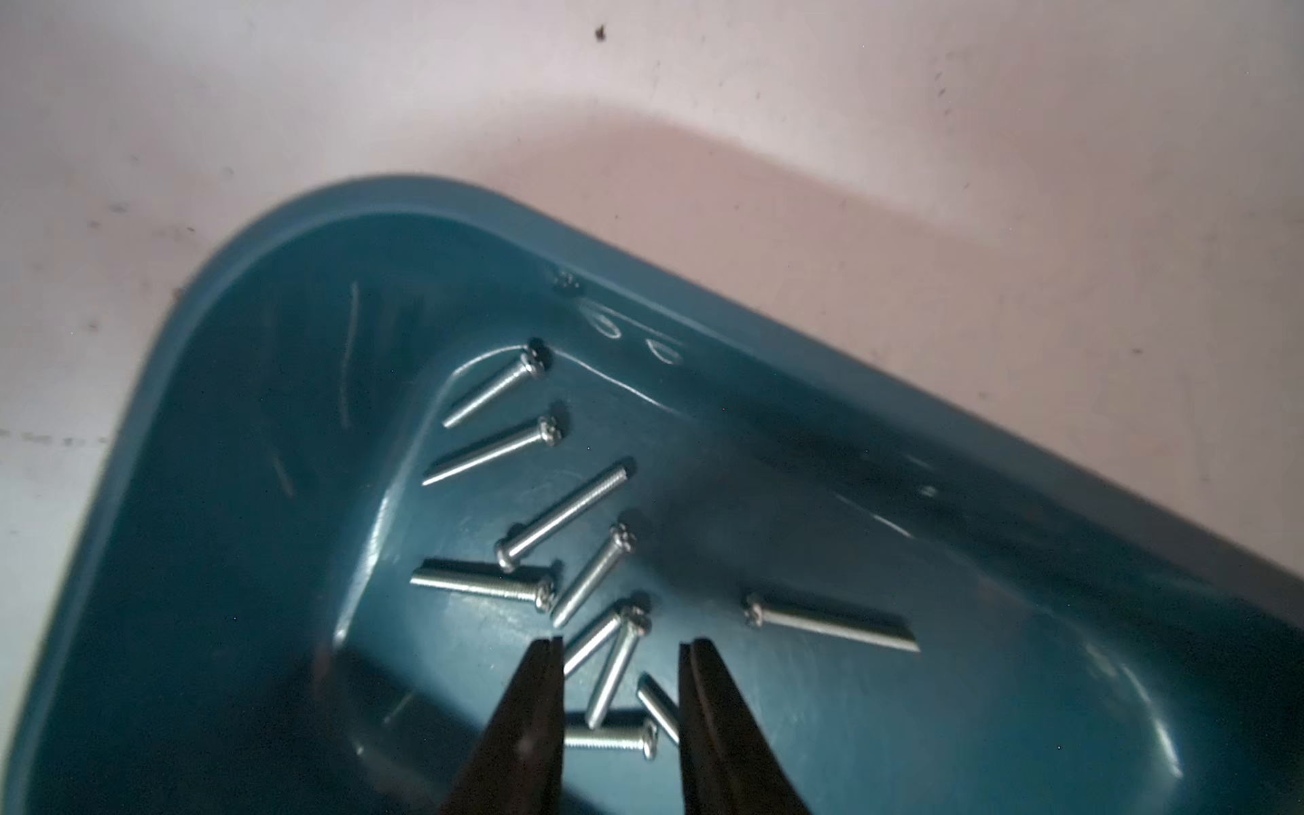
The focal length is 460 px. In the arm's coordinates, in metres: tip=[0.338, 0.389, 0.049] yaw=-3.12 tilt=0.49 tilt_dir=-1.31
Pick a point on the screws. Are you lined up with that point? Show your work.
Screws: at (562, 517)
Going straight down, the gripper lands at: (649, 602)
Offset right in the picture ~ -0.025 m
Offset up in the picture ~ 0.023 m
Picture right, in the arm's axes = (cos(yaw), sin(yaw)) = (cos(-3.12), sin(-3.12)) = (-1.000, -0.022)
Picture up, in the arm's axes = (-sin(yaw), cos(yaw)) = (0.022, -1.000)
Move = offset right * picture right + offset up * picture up = -0.025 * (-1.000, -0.022) + 0.023 * (0.022, -1.000) = (0.026, -0.022) m
New position = tip + move = (0.338, 0.389) + (0.026, -0.022) = (0.364, 0.367) m
Distance to move = sqrt(0.026**2 + (-0.022)**2) = 0.034 m
Lined up (within 0.02 m)? 0.034 >= 0.02, so no
